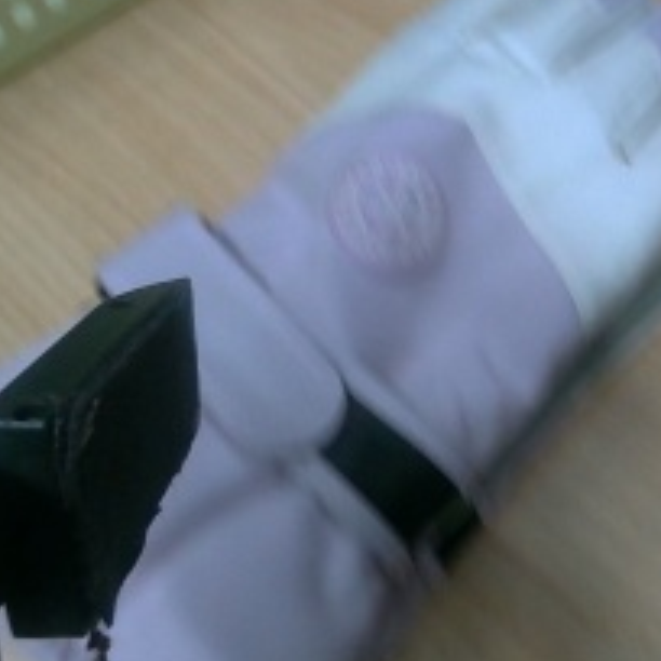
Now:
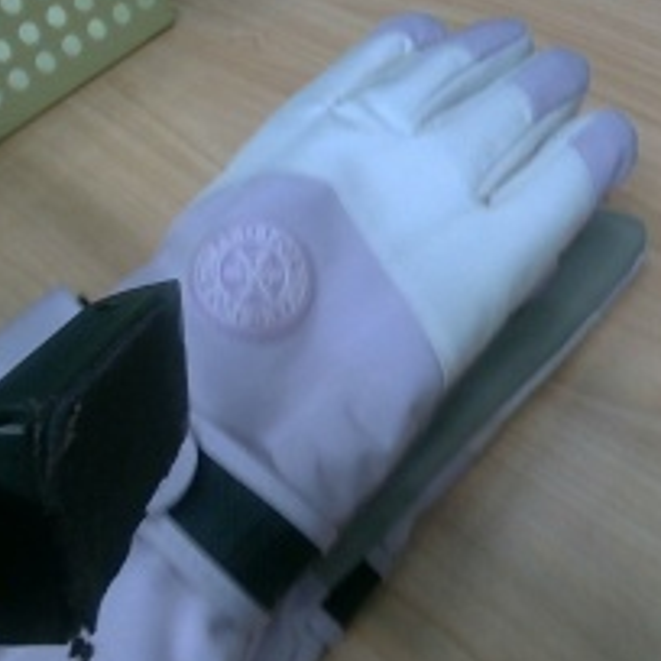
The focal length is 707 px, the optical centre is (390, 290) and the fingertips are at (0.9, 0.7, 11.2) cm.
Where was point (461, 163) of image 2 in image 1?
[601, 115]
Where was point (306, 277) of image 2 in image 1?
[440, 218]
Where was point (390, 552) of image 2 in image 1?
[492, 500]
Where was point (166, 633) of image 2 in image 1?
[317, 566]
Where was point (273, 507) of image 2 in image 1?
[418, 448]
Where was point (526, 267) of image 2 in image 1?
out of view
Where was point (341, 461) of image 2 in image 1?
[483, 408]
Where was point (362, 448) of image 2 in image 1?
[501, 396]
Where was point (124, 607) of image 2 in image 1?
[272, 542]
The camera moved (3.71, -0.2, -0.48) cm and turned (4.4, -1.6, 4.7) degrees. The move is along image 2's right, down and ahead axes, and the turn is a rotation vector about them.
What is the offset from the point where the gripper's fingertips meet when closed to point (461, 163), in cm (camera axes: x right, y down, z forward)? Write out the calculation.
Same point in image 1: (601, 115)
Lens distortion: small
Corrected for the turn = (601, 115) rotated by (-4.4, 1.6, -4.7) degrees = (606, 153)
Parallax in x = 606 - 461 = 145 px
Pixels from centre = 606 - 390 = 216 px
Depth = (focal length * move right - pixels from centre * move ahead) / parallax = (707 * 3.71 - 216 * (-0.48)) / 145 = (2622.97 - (-103.68)) / 145 = 2726.65 / 145 = 18.8 cm
Right of the camera = (x - centre x) * depth / focal length = (461 - 390) * 18.8 / 707 = 1.9 cm
Down from the camera = (y - centre y) * depth / focal length = (163 - 290) * 18.8 / 707 = -3.4 cm
From the fingertips = (right, down, depth) - fingertips = (1.9, -3.4, 18.8) - (0.9, 0.7, 11.2) = (1.0, -4.1, 7.6) cm
Would the fingertips close on that exact spot? no
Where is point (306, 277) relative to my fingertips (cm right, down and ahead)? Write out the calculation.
Same point in image 1: (440, 218)
Lens distortion: small
Corrected for the turn = (440, 218) rotated by (-4.4, 1.6, -4.7) degrees = (456, 268)
Parallax in x = 456 - 306 = 150 px
Pixels from centre = 456 - 390 = 66 px
Depth = (focal length * move right - pixels from centre * move ahead) / parallax = (707 * 3.71 - 66 * (-0.48)) / 150 = (2622.97 - (-31.68)) / 150 = 2654.65 / 150 = 17.7 cm
Right of the camera = (x - centre x) * depth / focal length = (306 - 390) * 17.7 / 707 = -2.1 cm
Down from the camera = (y - centre y) * depth / focal length = (277 - 290) * 17.7 / 707 = -0.3 cm
From the fingertips = (right, down, depth) - fingertips = (-2.1, -0.3, 17.7) - (0.9, 0.7, 11.2) = (-3.0, -1.0, 6.5) cm
Would the fingertips close on that exact spot? no
